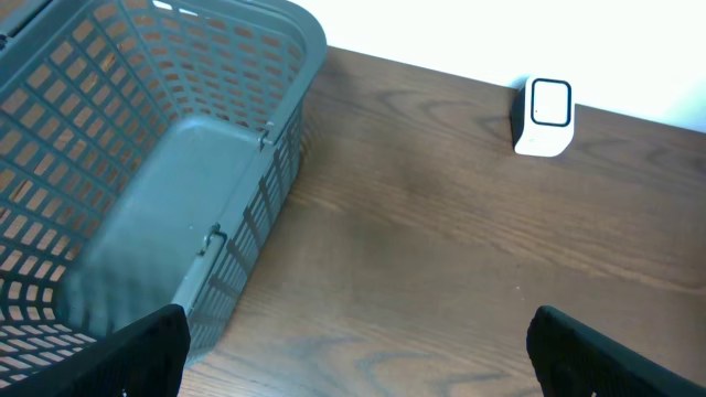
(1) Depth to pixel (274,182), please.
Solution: 41.2 cm.
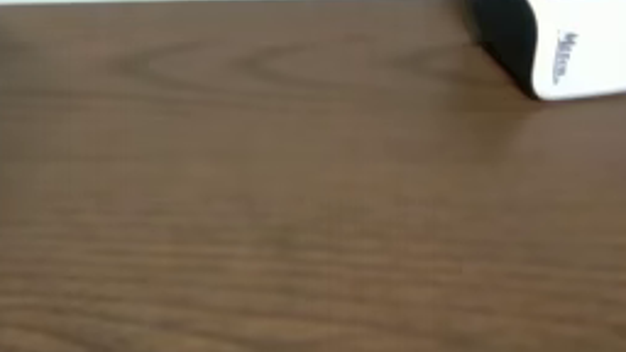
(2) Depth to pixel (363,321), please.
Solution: 38.5 cm.
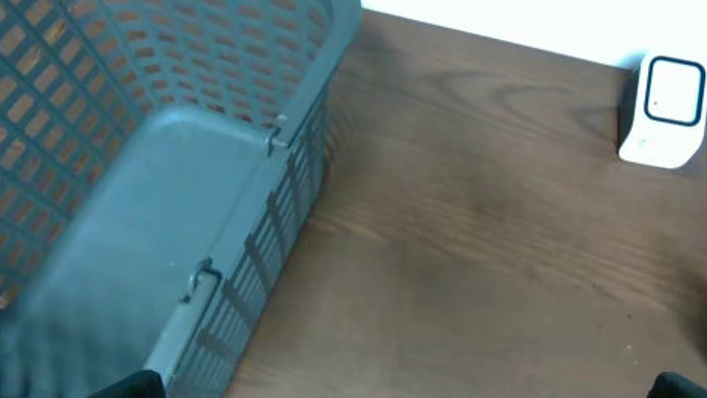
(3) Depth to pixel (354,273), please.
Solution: 57.3 cm.
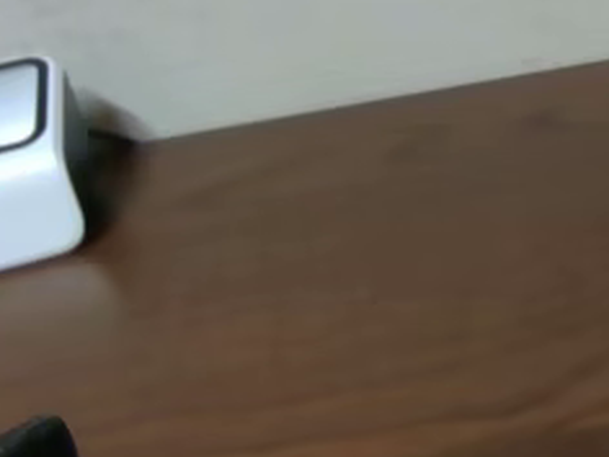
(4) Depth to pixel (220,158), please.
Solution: 59.4 cm.
